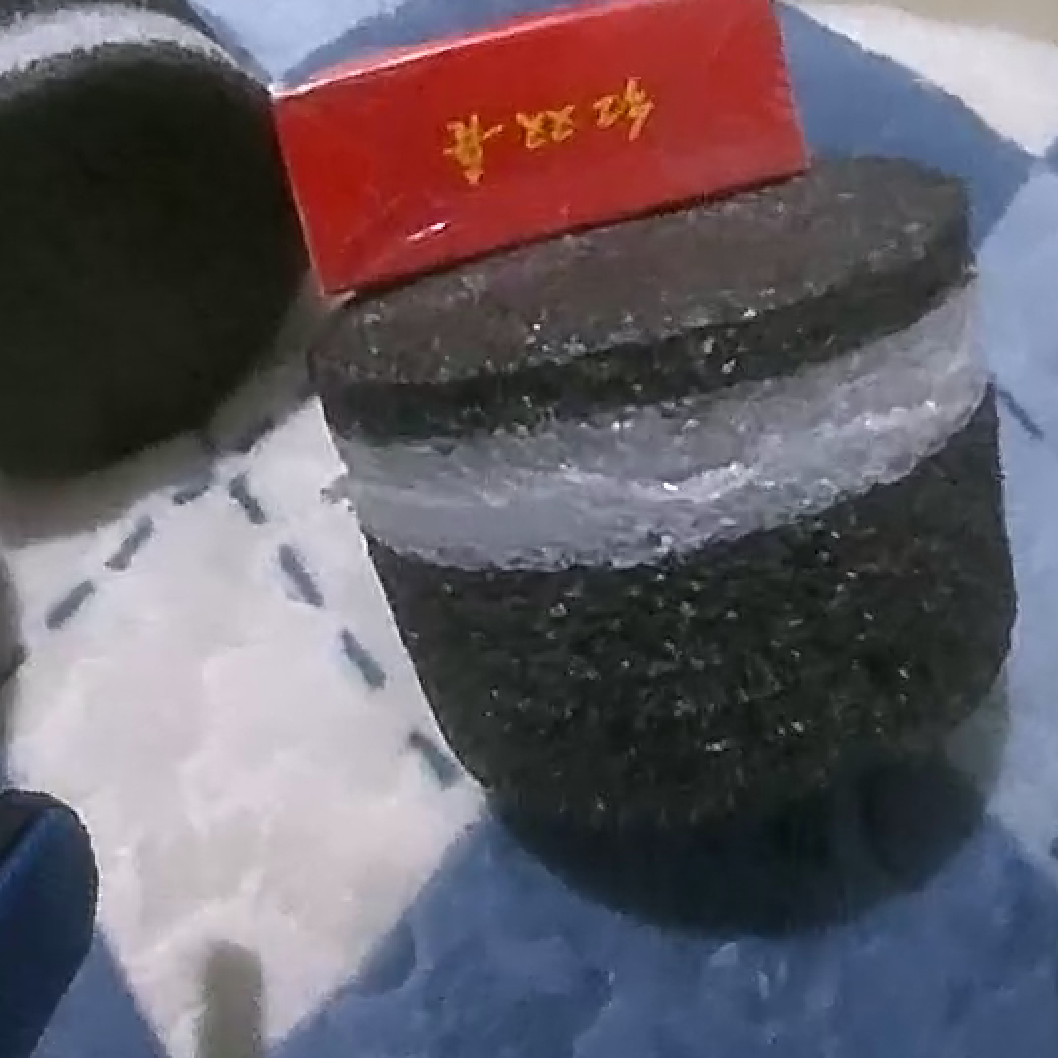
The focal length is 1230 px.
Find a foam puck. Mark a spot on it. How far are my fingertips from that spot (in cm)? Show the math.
Where the fingertips would meet: at (594, 797), depth ≈ 12.9 cm
Foam puck: at (671, 477), depth ≈ 11.3 cm
Forward = object depth - fingertip depth = 11.3 - 12.9 = -1.6 cm
Right of the fingertips ≈ 0.7 cm
Down from the fingertips ≈ -3.5 cm
Total distance = sqrt(forward^2 + right^2 + down^2) = sqrt((-1.6)^2 + 0.7^2 + (-3.5)^2) = 3.9 cm
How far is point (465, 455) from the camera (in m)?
0.12
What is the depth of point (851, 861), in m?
0.16
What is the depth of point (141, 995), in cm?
14.4
